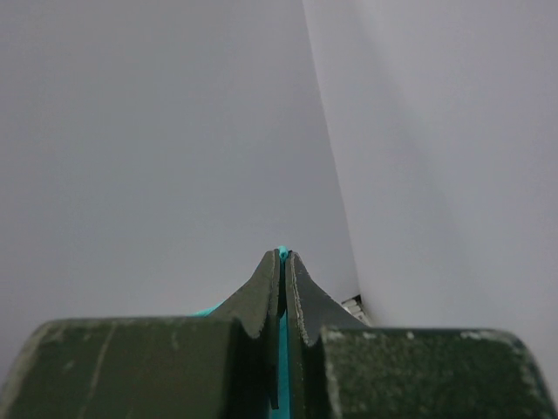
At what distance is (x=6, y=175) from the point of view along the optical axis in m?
0.709

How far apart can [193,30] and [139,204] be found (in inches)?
15.79

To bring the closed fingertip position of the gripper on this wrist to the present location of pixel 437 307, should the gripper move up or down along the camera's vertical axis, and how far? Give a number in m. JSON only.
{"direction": "down", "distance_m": 0.143}

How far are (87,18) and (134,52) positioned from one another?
0.311ft

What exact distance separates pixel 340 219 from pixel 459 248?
0.493m

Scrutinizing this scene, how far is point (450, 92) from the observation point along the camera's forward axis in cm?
38.9

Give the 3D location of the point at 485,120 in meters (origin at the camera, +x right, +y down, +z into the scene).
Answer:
(0.207, -0.098, 0.352)

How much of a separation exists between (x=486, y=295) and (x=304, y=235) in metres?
0.543

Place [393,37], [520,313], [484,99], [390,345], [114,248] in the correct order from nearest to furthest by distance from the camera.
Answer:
[390,345], [484,99], [520,313], [393,37], [114,248]

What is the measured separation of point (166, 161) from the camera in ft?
2.556

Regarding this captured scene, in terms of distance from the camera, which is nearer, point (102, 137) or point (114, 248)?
point (102, 137)

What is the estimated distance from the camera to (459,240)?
46.4 centimetres

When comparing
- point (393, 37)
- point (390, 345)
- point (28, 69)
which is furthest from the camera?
point (28, 69)

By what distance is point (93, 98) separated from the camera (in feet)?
2.280

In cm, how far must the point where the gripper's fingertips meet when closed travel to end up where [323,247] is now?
83.4

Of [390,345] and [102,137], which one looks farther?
[102,137]

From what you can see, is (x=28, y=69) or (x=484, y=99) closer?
(x=484, y=99)

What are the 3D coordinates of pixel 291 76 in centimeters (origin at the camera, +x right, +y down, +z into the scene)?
(1.3, -31.5, 77.9)

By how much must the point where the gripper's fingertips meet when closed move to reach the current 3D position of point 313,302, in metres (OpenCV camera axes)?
(0.008, 0.004, -0.064)

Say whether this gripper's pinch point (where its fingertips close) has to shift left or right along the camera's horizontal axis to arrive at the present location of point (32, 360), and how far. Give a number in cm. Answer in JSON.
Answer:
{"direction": "left", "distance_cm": 2.2}

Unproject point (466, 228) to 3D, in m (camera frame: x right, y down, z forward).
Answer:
(0.234, 0.017, 0.443)

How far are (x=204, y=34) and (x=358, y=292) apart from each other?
81.9cm

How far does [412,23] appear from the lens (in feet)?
1.348

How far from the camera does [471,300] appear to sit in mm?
484

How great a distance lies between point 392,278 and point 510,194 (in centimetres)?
43.7

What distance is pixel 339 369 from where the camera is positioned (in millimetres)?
31

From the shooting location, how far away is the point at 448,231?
484 millimetres
